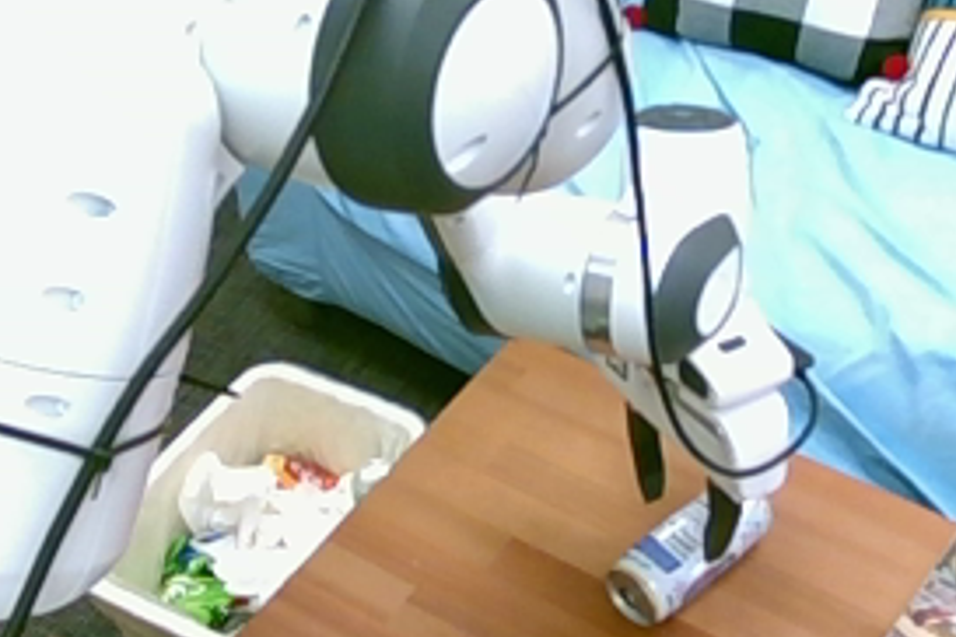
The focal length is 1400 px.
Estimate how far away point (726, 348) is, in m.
0.938
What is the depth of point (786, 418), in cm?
94.6
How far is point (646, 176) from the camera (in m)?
0.866
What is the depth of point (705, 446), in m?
0.990
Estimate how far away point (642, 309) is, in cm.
83.5
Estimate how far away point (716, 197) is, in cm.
87.6
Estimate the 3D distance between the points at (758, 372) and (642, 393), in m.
0.142
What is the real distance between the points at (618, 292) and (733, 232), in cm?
9.0
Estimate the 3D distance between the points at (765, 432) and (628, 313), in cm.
16.1
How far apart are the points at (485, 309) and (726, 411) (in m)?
0.179
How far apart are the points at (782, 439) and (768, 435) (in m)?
0.013
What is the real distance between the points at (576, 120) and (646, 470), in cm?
51.2
